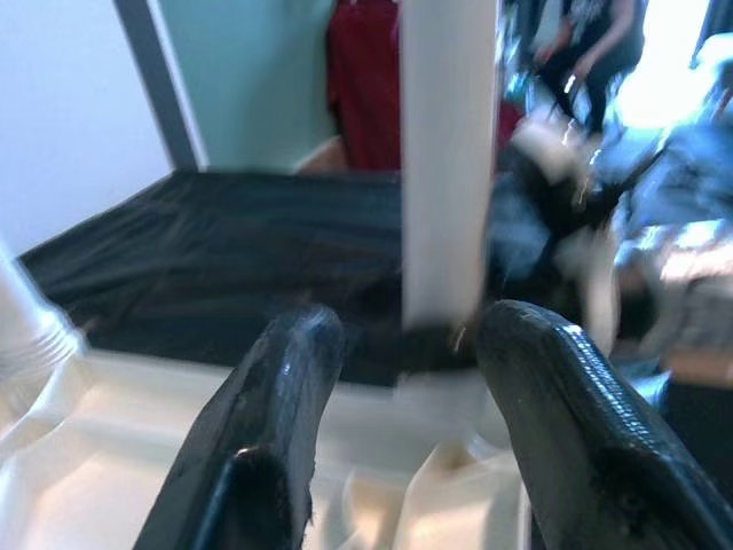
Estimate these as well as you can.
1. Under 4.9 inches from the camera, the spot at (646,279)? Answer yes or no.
No
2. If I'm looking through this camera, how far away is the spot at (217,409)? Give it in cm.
Approximately 6.7 centimeters.
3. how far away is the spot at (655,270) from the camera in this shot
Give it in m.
Estimated at 0.229 meters.
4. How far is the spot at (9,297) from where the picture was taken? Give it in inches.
Approximately 11.1 inches.
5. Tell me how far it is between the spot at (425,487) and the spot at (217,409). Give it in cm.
It comes to 18.9 centimeters.
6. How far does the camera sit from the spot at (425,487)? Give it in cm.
22.8 centimeters or so.
